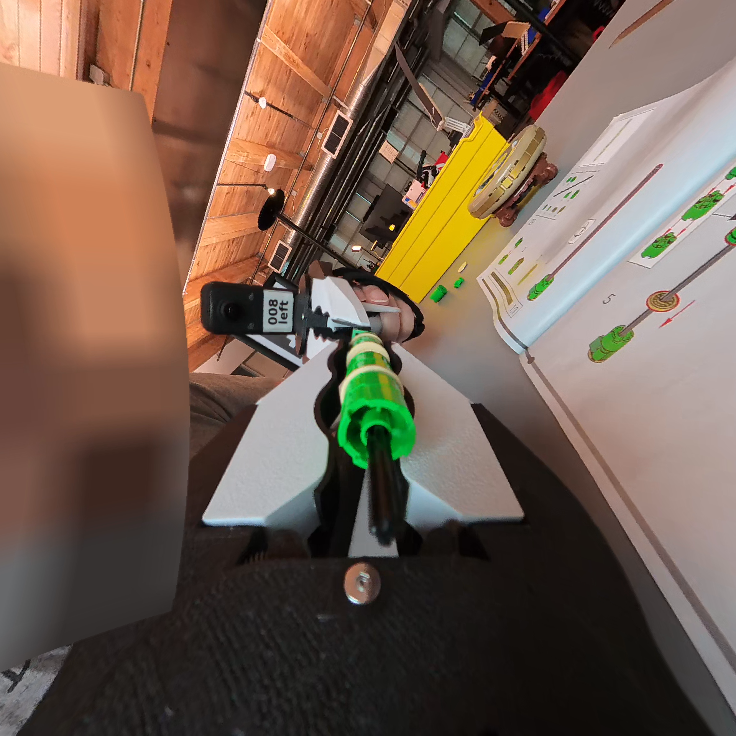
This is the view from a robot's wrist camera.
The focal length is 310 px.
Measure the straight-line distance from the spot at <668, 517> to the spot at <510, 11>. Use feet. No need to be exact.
Roughly 26 ft.

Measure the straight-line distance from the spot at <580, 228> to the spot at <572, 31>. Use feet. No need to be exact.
Roughly 15 ft.

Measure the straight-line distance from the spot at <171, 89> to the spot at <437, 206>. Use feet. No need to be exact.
Roughly 11 ft.

